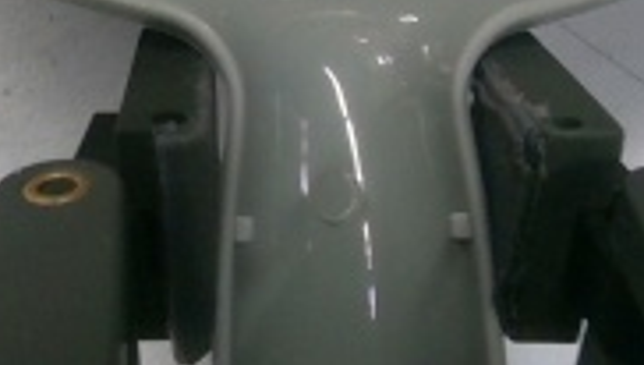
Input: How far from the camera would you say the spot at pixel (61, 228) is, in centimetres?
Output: Close to 7.2 centimetres.
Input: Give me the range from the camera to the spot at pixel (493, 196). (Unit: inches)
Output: The depth is 3.7 inches.
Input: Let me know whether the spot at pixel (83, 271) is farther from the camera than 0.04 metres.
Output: yep
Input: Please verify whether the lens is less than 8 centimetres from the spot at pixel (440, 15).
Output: nope
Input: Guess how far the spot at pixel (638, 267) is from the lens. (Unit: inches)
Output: Depth: 2.9 inches.
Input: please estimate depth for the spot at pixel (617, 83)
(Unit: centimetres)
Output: Close to 13.6 centimetres.
